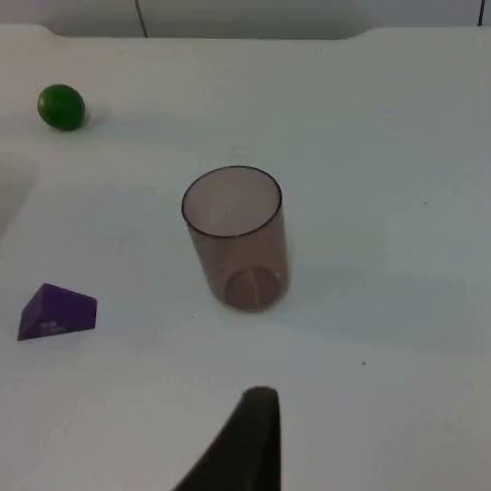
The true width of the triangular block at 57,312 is 0.04 meters.
